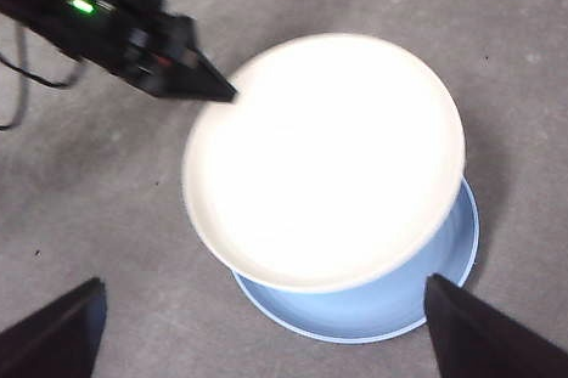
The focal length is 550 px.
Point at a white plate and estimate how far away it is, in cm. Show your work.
Pixel: (326, 159)
Opposite edges: (225, 263), (423, 64)
Apparent span = sqrt((423 - 225)^2 + (263 - 64)^2) = 281 px
True span ≈ 19.4 cm
Distance = focal length * true span / apparent span = 550 * 19.4 / 281 = 38.0 cm
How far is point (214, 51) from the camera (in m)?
0.60
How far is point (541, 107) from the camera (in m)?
0.49
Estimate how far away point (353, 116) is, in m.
0.40
